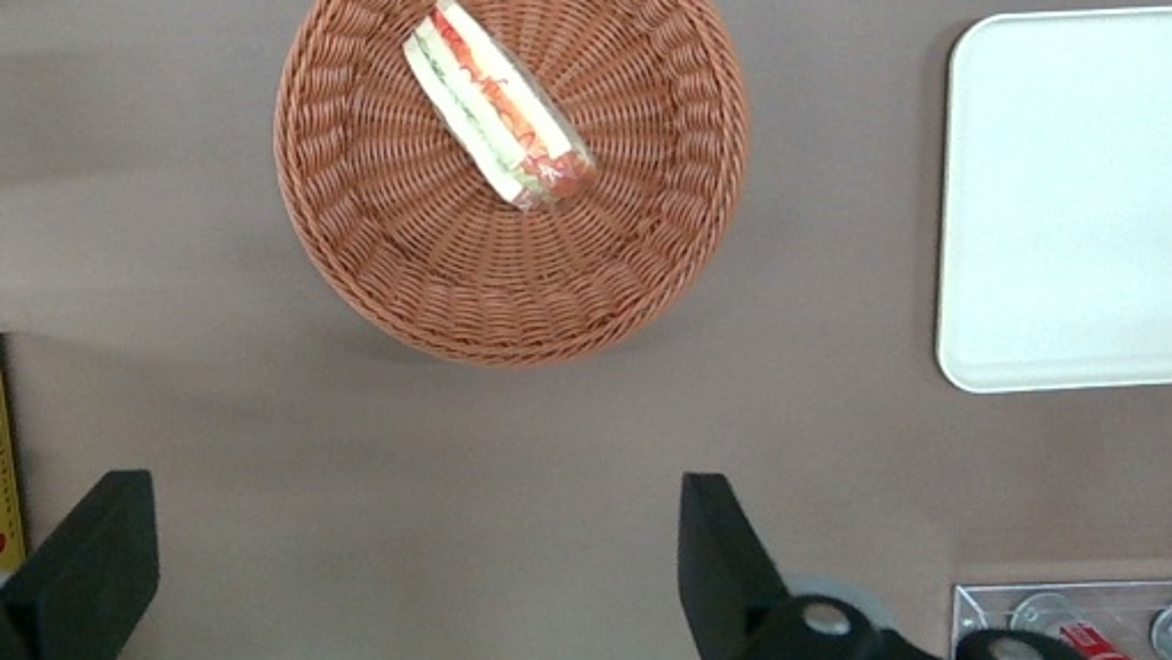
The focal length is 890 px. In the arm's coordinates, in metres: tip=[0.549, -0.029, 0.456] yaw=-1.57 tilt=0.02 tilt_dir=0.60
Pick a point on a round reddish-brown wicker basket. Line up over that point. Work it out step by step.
Round reddish-brown wicker basket: pixel (355, 226)
Spot straight below the gripper: (475, 179)
Gap right in the image: about -0.081 m
Gap up in the image: about -0.029 m
Image right, in the arm's axes = (cos(yaw), sin(yaw)) = (cos(-1.57), sin(-1.57)) = (0.001, -1.000)
Image up, in the arm's axes = (-sin(yaw), cos(yaw)) = (1.000, 0.001)
Move = gap right * image right + gap up * image up = -0.081 * (0.001, -1.000) + (-0.029) * (1.000, 0.001) = (-0.029, 0.081) m
Target = tip + move = (0.549, -0.029) + (-0.029, 0.081) = (0.520, 0.052) m
Length of the move = sqrt((-0.029)^2 + 0.081^2) = 0.086 m
Already lined up (within 0.02 m)? 0.086 >= 0.02, so no
